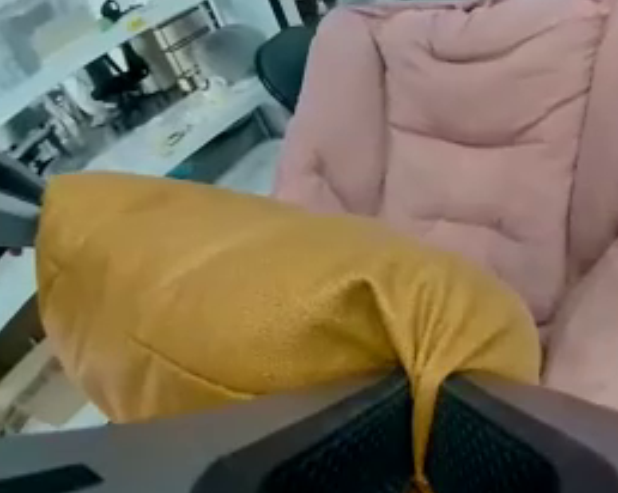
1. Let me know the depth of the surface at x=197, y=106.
Along the camera's viewing axis, the surface at x=197, y=106 is 1387 millimetres out.
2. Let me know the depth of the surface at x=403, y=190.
Along the camera's viewing axis, the surface at x=403, y=190 is 622 millimetres out.
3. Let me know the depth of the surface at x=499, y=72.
Along the camera's viewing axis, the surface at x=499, y=72 is 419 millimetres out.
